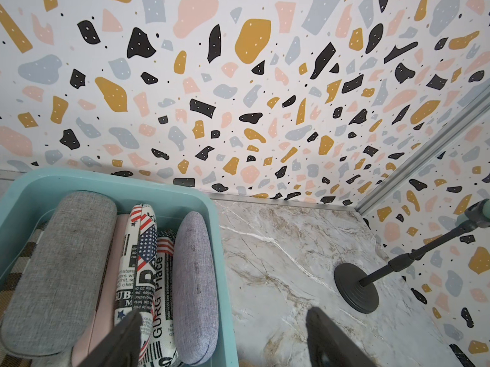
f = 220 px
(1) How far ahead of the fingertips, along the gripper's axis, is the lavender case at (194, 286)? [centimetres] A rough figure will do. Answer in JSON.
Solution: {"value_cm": 9}
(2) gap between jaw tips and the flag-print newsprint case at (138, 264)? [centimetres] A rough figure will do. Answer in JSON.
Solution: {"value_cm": 16}
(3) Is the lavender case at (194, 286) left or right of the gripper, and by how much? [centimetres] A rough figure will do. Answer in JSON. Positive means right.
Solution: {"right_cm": -3}
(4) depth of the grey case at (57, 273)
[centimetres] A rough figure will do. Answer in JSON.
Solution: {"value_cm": 19}
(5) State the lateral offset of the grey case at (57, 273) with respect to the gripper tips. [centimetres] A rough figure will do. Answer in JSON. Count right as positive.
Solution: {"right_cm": -15}
